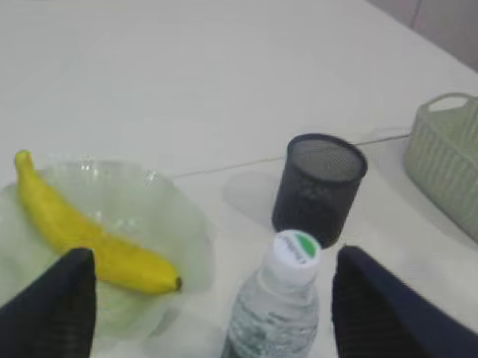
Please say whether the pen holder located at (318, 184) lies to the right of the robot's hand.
yes

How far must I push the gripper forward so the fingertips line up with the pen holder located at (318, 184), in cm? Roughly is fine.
33 cm

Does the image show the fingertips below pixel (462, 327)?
no

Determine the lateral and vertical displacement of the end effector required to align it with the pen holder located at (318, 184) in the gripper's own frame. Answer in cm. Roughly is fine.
11 cm right and 13 cm down

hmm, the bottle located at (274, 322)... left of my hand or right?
right

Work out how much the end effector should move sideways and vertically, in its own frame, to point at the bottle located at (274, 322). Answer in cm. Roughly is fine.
4 cm right and 14 cm down

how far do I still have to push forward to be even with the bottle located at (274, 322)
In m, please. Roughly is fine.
0.15 m

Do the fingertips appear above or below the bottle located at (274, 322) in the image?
above

